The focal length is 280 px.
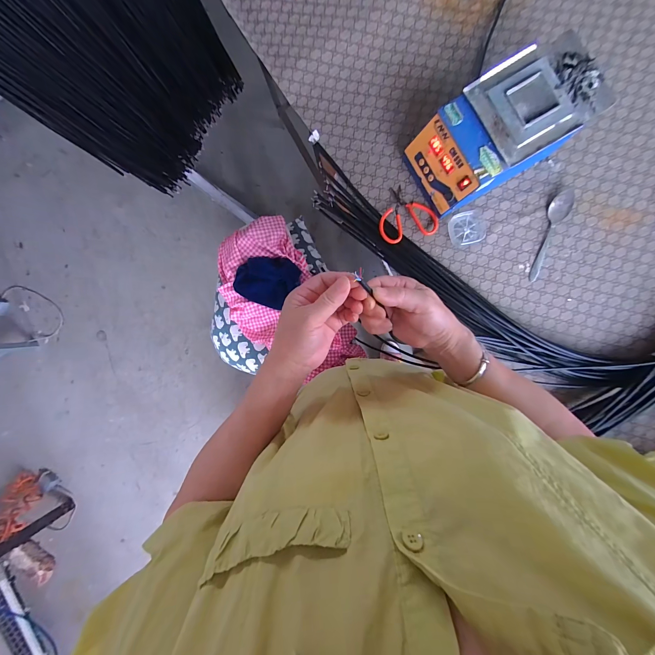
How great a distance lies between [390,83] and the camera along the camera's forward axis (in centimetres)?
50.8

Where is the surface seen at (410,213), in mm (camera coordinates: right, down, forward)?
(152, -210, 518)

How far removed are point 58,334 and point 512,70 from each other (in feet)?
5.72

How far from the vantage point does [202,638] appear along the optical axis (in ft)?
0.48

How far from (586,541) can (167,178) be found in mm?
1088

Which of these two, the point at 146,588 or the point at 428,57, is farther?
the point at 428,57

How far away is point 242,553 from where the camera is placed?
164 millimetres

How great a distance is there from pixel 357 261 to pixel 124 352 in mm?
1070

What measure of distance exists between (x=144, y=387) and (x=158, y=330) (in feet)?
0.82

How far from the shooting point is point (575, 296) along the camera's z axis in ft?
1.59

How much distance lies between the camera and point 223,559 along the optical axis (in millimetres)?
167

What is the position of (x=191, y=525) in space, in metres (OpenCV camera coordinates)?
(-0.108, 0.157, 0.224)

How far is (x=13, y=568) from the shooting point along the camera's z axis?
3.724ft

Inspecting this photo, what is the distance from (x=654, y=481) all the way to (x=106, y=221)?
1.70 meters

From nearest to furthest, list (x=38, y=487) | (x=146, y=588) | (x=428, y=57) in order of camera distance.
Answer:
(x=146, y=588), (x=428, y=57), (x=38, y=487)

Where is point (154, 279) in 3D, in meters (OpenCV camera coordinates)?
(-0.752, -0.208, 1.226)

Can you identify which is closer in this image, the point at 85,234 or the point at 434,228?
the point at 434,228

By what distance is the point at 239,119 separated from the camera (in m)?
1.11

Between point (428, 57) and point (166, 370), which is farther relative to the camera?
point (166, 370)

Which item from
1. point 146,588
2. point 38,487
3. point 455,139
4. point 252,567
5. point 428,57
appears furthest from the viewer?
point 38,487

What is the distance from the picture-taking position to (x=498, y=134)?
41.5 cm

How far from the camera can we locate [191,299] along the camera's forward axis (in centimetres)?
123.4

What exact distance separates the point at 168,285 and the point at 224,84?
30.51 inches
